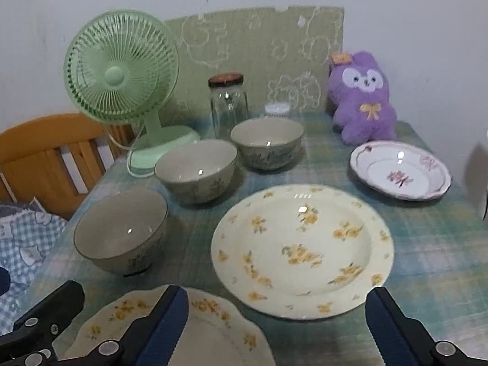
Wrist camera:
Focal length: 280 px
The round yellow-flower plate at (x=301, y=250) has a width of 20.2 cm.
